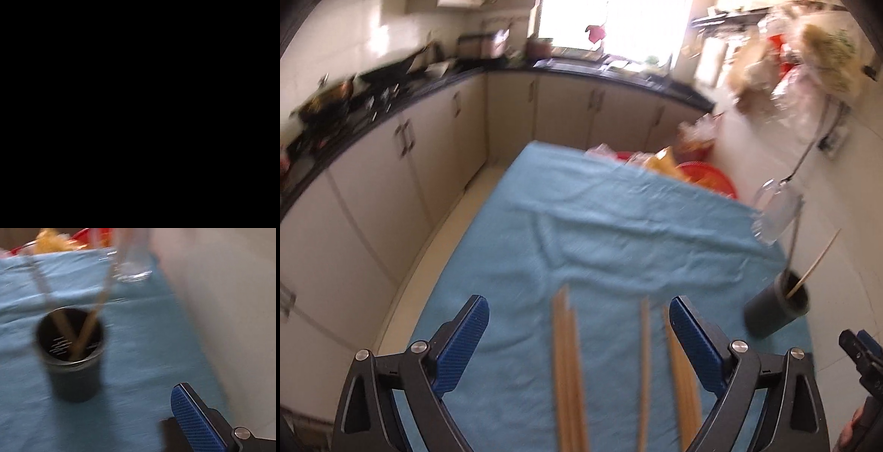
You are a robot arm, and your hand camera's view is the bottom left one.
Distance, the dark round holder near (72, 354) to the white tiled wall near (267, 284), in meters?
0.338 m.
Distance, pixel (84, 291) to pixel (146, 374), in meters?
0.211 m.
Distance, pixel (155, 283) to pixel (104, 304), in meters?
0.130 m.
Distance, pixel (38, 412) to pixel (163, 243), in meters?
0.654 m.
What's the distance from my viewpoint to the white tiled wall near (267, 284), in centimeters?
34.5 cm.
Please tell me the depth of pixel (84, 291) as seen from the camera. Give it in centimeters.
42.8 cm.
